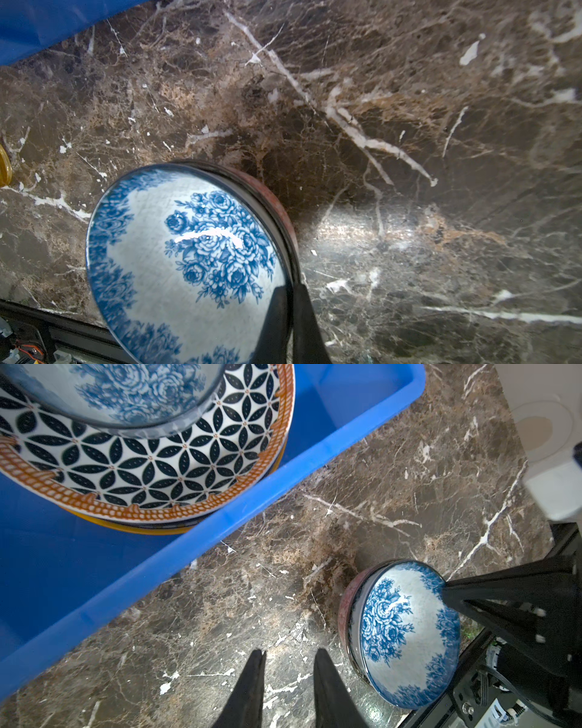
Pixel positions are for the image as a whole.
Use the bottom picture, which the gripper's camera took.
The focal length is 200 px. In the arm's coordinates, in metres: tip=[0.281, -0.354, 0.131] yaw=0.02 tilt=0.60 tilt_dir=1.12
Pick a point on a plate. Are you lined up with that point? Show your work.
Plate: at (158, 468)
Where the gripper would land if lowered straight down: (251, 607)
Gap right in the picture ≈ -0.078 m
Gap up in the picture ≈ 0.111 m
Picture right, in the arm's axes = (cos(yaw), sin(yaw)) = (cos(0.02), sin(0.02)) = (1.000, 0.020)
Picture up, in the arm's axes = (-sin(yaw), cos(yaw)) = (-0.020, 1.000)
Move = gap right × picture right + gap up × picture up = -0.078 × (1.000, 0.020) + 0.111 × (-0.020, 1.000) = (-0.080, 0.109) m
Target = tip + move = (0.281, -0.354) + (-0.080, 0.109) = (0.201, -0.245) m
Length of the move = √((-0.080)² + 0.109²) = 0.135 m
Lined up (within 0.02 m)? 0.135 ≥ 0.02, so no
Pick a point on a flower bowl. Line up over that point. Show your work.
Flower bowl: at (135, 392)
Where the gripper would land if lowered straight down: (251, 607)
Gap right in the picture ≈ -0.090 m
Gap up in the picture ≈ 0.156 m
Picture right, in the arm's axes = (cos(yaw), sin(yaw)) = (cos(0.02), sin(0.02)) = (1.000, 0.020)
Picture up, in the arm's axes = (-sin(yaw), cos(yaw)) = (-0.020, 1.000)
Move = gap right × picture right + gap up × picture up = -0.090 × (1.000, 0.020) + 0.156 × (-0.020, 1.000) = (-0.093, 0.154) m
Target = tip + move = (0.281, -0.354) + (-0.093, 0.154) = (0.188, -0.200) m
Length of the move = √((-0.093)² + 0.154²) = 0.180 m
Lined up before the move (within 0.02 m)? 0.180 ≥ 0.02, so no
